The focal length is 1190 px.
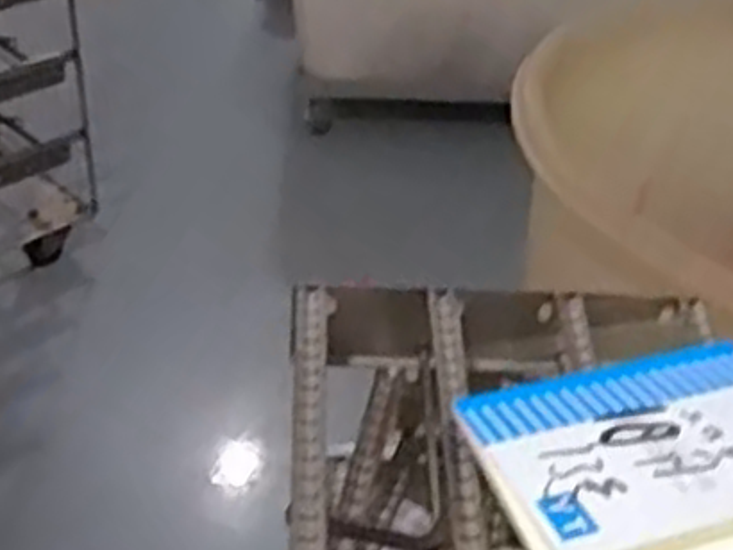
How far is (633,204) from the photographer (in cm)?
174.1

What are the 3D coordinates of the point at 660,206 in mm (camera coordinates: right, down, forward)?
(457, -107, 1821)

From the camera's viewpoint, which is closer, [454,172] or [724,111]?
[724,111]

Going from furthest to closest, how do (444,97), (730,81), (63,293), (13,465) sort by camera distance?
(444,97), (63,293), (13,465), (730,81)

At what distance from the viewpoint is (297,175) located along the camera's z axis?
259.4cm

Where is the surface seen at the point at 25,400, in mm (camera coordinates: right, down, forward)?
(-552, 205, 1966)

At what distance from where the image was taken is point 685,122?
1.770 m

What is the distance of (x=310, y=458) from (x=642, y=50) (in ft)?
4.219

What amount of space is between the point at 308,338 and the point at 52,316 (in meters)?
1.789

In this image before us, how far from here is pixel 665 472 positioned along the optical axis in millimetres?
549

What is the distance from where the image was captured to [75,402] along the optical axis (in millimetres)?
1938

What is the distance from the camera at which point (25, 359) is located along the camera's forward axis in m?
2.184

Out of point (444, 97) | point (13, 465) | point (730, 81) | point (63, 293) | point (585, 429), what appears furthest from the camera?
point (444, 97)

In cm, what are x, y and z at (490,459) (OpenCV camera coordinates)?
(5.9, 8.8, 56.2)

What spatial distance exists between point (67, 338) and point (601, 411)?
179.7 centimetres

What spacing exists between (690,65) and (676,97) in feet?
0.171

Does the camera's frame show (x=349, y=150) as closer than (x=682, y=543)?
No

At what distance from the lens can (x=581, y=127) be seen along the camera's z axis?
1754 millimetres

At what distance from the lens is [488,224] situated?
7.980 ft

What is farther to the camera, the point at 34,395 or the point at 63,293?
the point at 63,293

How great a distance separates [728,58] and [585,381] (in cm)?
123.5

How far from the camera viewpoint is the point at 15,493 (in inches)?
74.26

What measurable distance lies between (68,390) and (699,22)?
1.137 meters
